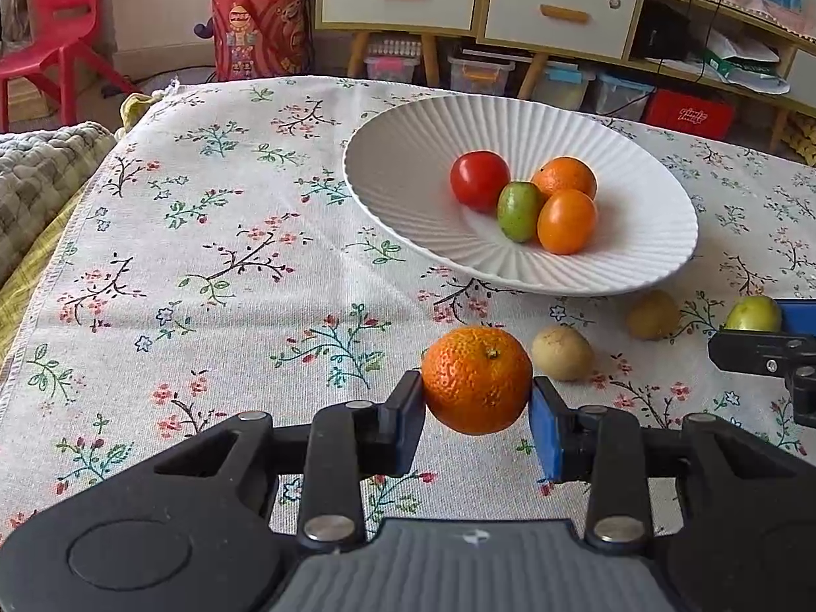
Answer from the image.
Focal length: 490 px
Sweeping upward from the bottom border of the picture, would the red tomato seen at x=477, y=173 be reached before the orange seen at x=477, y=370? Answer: no
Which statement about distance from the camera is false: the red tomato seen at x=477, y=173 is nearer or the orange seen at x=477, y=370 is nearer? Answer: the red tomato is nearer
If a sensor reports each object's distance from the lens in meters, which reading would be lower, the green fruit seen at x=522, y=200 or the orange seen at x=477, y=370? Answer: the orange
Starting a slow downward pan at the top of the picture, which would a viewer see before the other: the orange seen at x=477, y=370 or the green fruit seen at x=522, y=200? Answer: the green fruit
